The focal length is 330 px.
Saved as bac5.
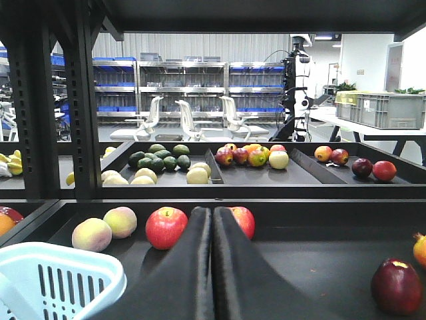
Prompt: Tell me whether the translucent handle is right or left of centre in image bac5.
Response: left

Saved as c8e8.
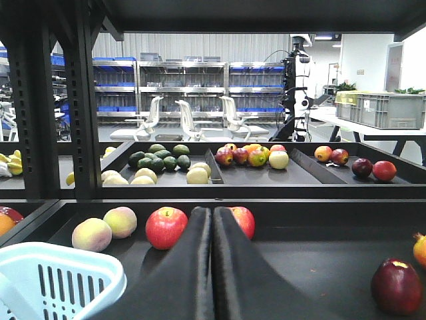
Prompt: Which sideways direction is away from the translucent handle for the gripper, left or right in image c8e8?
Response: right

